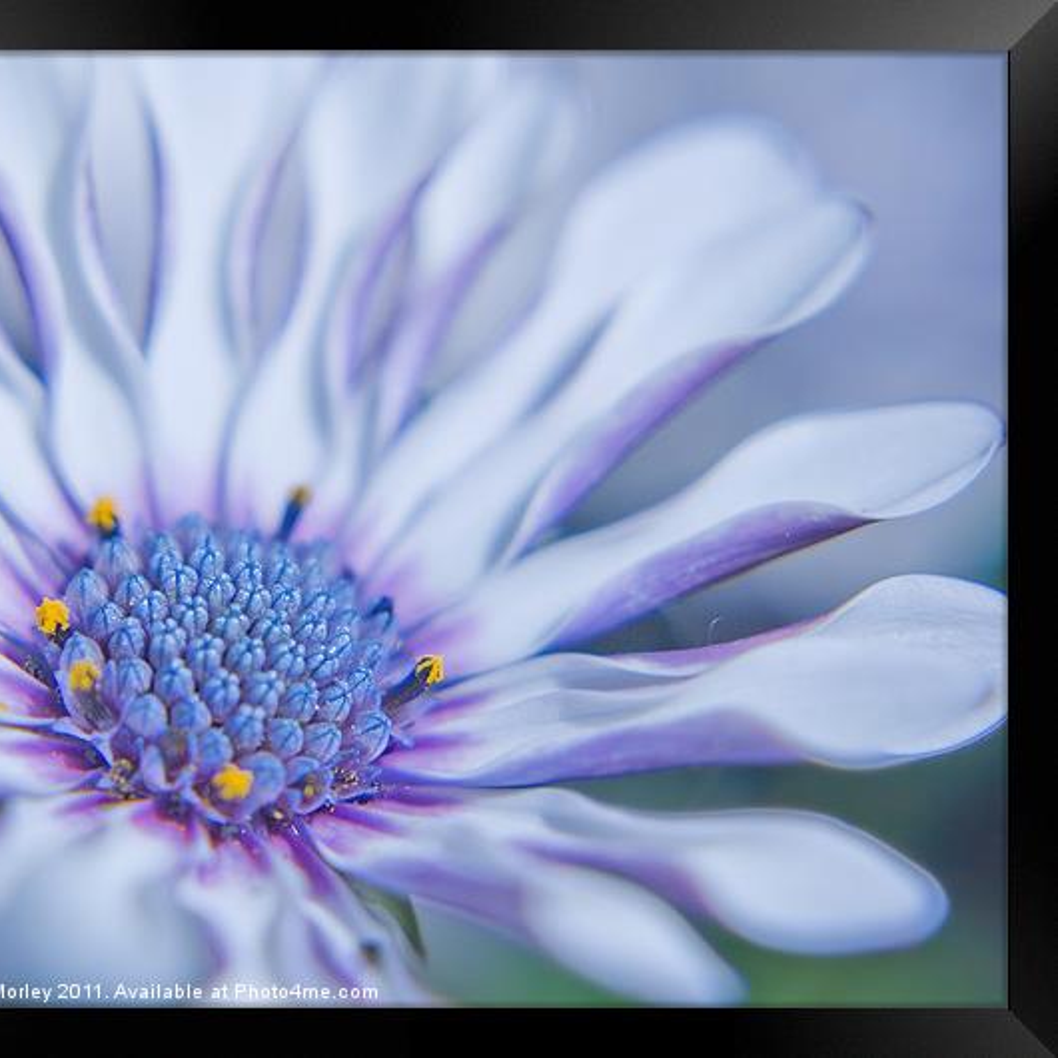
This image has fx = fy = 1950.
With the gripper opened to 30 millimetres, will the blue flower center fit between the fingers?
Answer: yes
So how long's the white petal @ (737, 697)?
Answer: 26 millimetres
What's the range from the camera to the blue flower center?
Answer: 80 millimetres
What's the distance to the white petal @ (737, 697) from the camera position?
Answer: 81 millimetres
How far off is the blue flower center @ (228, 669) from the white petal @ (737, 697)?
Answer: 21 millimetres
